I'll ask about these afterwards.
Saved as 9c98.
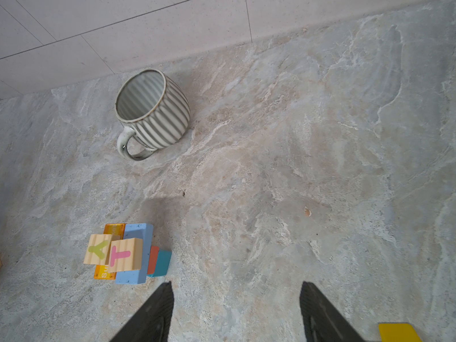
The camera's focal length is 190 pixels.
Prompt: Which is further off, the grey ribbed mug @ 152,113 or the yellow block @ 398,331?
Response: grey ribbed mug

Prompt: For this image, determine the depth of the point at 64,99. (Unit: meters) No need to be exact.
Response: 0.48

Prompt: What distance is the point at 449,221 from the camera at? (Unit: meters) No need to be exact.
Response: 0.19

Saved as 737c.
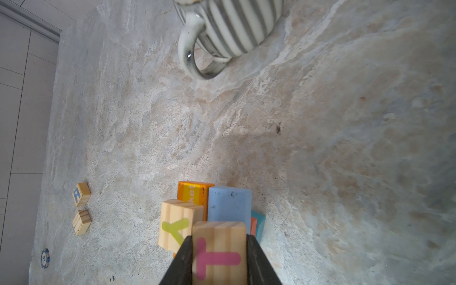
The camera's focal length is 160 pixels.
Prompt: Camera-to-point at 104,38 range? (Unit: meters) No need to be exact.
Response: 0.33

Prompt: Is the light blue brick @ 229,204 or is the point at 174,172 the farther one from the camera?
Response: point at 174,172

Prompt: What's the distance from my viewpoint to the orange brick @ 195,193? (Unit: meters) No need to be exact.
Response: 0.12

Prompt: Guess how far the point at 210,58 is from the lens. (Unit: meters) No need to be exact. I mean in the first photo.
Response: 0.39

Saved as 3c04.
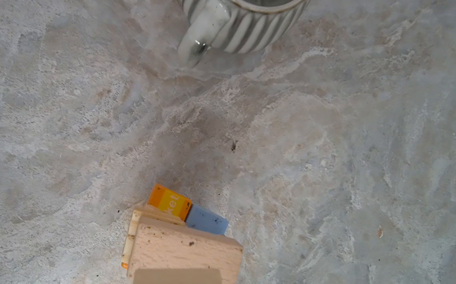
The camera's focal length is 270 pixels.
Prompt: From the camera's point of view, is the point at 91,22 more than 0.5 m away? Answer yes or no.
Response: No

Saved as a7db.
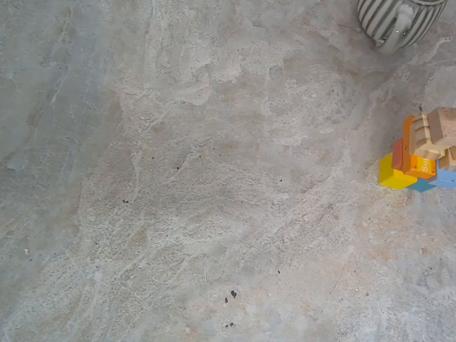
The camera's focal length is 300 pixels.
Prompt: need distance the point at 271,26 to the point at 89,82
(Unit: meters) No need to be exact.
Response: 0.22

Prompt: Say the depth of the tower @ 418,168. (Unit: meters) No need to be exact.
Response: 0.28

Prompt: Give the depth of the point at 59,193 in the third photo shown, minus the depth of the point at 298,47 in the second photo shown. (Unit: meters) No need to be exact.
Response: 0.06

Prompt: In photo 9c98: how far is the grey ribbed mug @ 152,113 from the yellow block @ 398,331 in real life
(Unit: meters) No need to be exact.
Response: 0.35

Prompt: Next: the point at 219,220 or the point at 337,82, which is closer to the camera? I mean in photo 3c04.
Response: point at 219,220

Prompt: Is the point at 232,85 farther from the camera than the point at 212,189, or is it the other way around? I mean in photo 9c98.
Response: point at 232,85

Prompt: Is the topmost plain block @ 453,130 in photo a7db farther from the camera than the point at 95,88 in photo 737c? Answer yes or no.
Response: No

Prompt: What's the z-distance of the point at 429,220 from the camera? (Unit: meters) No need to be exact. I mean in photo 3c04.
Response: 0.33

